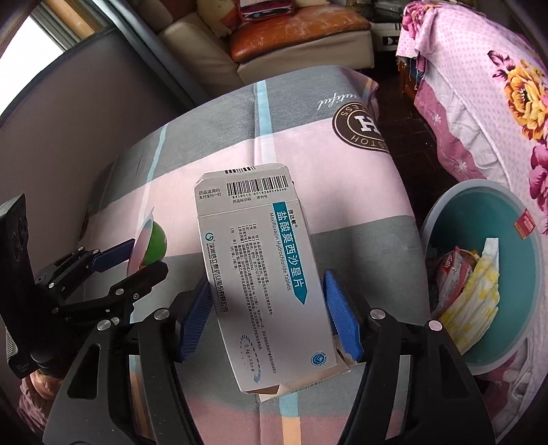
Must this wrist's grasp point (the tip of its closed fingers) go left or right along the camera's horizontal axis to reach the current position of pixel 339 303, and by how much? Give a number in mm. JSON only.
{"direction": "right", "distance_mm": 31}

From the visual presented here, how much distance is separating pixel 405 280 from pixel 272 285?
4.06 inches

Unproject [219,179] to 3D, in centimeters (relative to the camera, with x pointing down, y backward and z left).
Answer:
(-2.5, -12.2, 3.1)

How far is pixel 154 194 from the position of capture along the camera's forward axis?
0.930 ft

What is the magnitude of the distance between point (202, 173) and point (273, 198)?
168mm

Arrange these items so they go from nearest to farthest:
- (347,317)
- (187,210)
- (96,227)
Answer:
(347,317) → (187,210) → (96,227)

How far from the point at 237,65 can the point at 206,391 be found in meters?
1.038

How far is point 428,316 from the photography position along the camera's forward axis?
0.116 metres

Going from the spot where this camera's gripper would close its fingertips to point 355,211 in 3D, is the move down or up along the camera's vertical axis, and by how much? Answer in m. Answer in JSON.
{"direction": "up", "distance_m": 0.044}

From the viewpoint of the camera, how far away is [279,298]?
10.5cm

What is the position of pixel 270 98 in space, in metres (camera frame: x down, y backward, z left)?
(-0.178, -0.269, 0.000)

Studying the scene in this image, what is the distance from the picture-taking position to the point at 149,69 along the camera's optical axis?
71.3 cm

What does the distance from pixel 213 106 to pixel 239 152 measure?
152 millimetres

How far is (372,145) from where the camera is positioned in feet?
0.597

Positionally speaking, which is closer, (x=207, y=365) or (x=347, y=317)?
(x=347, y=317)

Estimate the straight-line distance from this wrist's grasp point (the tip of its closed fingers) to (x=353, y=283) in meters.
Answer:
0.064

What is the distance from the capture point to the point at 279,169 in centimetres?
12.8

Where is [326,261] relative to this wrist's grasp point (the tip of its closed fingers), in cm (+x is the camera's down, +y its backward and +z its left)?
(-0.5, -3.0, -4.3)

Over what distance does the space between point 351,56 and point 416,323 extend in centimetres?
103.3

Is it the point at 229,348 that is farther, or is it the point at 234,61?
the point at 234,61

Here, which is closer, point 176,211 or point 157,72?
point 176,211

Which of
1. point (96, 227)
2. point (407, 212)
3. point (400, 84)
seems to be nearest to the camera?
point (407, 212)

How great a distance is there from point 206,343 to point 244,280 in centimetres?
11.3

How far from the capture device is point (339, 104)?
0.712 feet

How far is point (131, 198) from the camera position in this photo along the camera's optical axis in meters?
0.313

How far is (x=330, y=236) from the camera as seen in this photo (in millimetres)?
166

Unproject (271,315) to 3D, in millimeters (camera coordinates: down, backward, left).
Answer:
(50, -102, 0)
